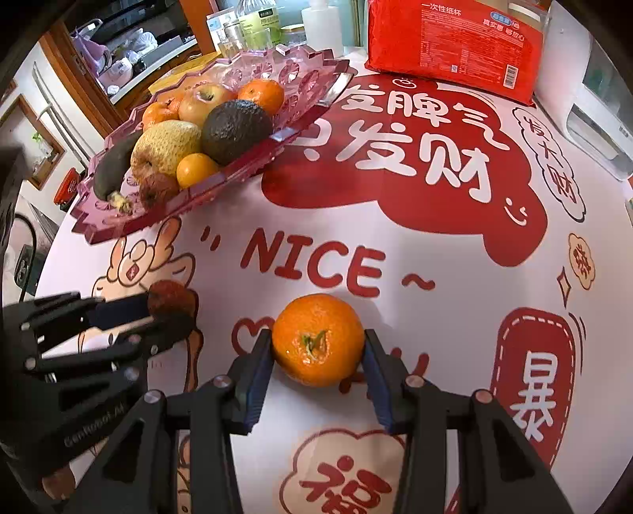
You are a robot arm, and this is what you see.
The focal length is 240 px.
Question: To reach the small shrivelled brown fruit @ <159, 188> from the image centre, should the gripper move towards or away from the image's left edge?
A. towards B. away from
Answer: A

Question: Does the small shrivelled brown fruit @ <159, 188> appear somewhere other than left of the photo's centre?
A. no B. yes
Answer: A

Question: Reading the photo row by row from the top, which of the small shrivelled brown fruit @ <159, 188> or the tangerine @ <317, 332> would you reach first?
A. the tangerine B. the small shrivelled brown fruit
Answer: B

